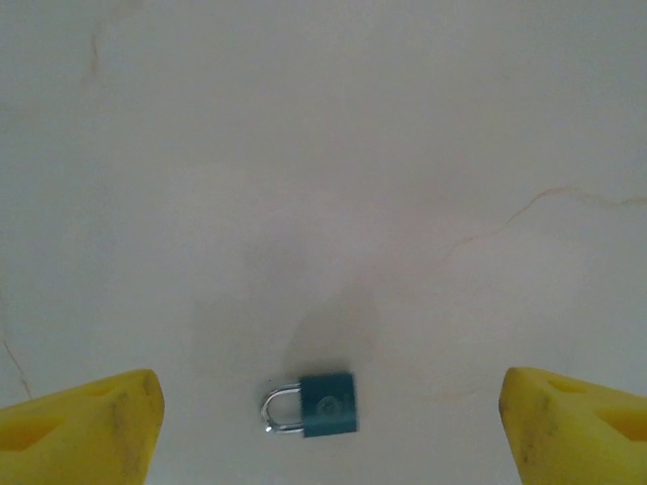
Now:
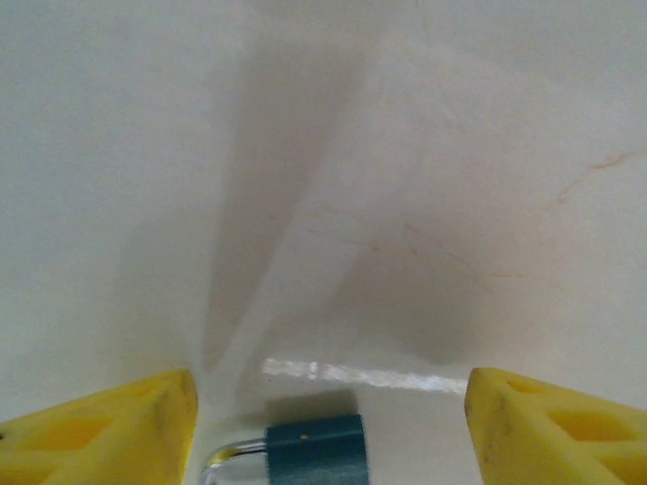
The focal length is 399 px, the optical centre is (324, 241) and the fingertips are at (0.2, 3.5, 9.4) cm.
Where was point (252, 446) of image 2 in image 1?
[292, 385]
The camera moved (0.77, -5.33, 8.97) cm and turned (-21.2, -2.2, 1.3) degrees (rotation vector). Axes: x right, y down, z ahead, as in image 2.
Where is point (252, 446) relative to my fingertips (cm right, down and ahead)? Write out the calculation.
Same point in image 1: (292, 385)
Lens distortion: small
Corrected for the turn = (292, 385) rotated by (21.2, 2.2, -1.3) degrees = (310, 232)
Shift in y = 232 - 446 = -214 px
Pixels from centre = 232 - 241 = -9 px
Depth = (focal length * move down - pixels from centre * move ahead) / shift = (399 * (-5.33) - (-9) * 8.97) / (-214) = (-2126.67 - (-80.73)) / (-214) = -2045.94 / (-214) = 9.6 cm
Right of the camera = (x - centre x) * depth / focal length = (252 - 324) * 9.6 / 399 = -1.7 cm
Down from the camera = (y - centre y) * depth / focal length = (446 - 241) * 9.6 / 399 = 4.9 cm
From the fingertips = (right, down, depth) - fingertips = (-1.7, 4.9, 9.6) - (0.2, 3.5, 9.4) = (-1.9, 1.4, 0.2) cm
If I closed now, would that point be between the fingertips? maybe
